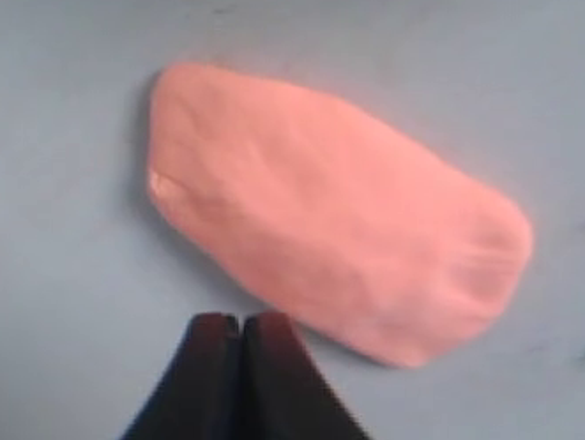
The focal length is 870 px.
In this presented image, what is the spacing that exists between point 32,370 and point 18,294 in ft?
0.060

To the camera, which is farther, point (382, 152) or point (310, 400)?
point (382, 152)

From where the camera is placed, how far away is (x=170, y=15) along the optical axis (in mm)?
156

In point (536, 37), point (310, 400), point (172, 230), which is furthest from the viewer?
point (172, 230)

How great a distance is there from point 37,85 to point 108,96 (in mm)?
14

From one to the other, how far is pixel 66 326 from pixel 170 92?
0.198 ft

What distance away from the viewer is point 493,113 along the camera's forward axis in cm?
15.5

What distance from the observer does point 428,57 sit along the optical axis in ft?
0.500

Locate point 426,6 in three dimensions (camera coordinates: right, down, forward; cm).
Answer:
(2.3, -3.7, 14.9)

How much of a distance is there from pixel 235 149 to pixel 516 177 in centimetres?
5.0

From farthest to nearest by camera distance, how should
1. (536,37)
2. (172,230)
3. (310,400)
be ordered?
(172,230), (536,37), (310,400)

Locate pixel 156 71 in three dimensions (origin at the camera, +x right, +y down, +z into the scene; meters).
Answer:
(-0.025, -0.028, 0.160)

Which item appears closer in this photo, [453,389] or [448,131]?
[448,131]

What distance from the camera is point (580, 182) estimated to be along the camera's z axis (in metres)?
0.157

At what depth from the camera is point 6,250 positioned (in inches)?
7.08

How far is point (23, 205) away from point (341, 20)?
75mm

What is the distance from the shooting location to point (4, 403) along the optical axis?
0.195 meters

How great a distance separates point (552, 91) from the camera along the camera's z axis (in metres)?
0.152

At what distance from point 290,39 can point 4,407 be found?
10.6cm

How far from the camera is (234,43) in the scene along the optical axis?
156 mm

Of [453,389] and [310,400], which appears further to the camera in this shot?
[453,389]

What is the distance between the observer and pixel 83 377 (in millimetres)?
189

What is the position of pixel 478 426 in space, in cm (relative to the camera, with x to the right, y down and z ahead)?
(3.6, 4.0, 17.9)
